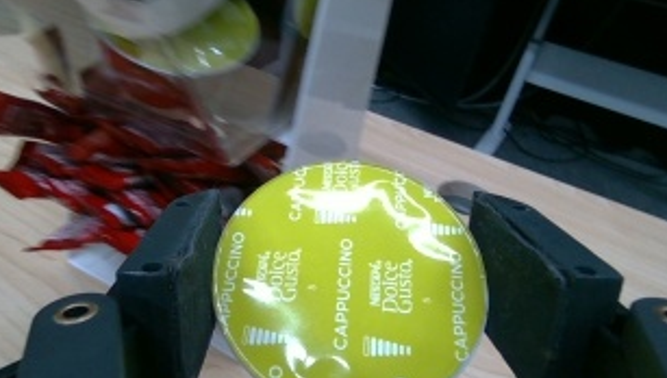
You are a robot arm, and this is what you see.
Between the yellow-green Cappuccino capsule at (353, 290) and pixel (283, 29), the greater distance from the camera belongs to pixel (283, 29).
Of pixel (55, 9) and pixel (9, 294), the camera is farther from pixel (9, 294).
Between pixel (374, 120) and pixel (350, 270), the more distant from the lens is pixel (374, 120).
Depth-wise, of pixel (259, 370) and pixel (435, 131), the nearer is pixel (259, 370).
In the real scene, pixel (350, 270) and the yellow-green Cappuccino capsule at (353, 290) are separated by 0.004m, point to point.
